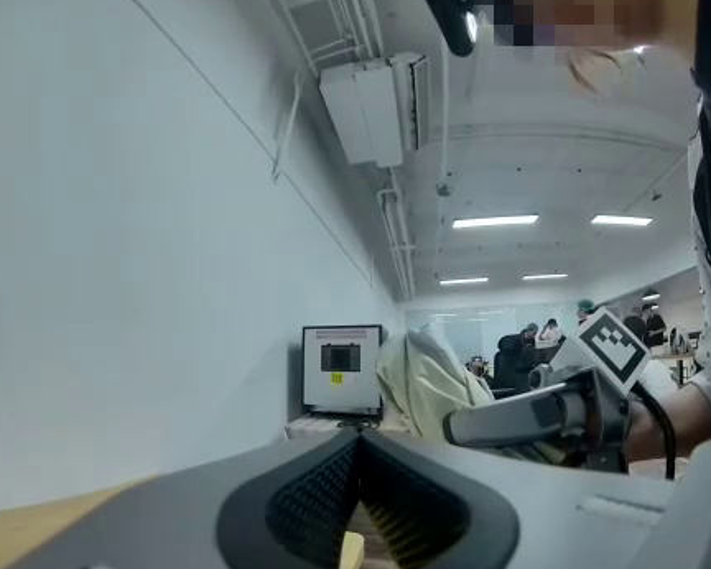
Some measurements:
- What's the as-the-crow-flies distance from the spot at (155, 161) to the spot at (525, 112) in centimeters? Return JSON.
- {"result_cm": 319.7}
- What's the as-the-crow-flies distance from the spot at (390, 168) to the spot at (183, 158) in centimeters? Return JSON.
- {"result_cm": 207.7}
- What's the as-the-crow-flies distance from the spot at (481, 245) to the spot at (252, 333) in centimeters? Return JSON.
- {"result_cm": 552.7}
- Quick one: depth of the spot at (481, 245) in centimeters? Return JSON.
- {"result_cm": 530.7}
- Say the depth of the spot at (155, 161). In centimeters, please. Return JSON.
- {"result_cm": 61.4}
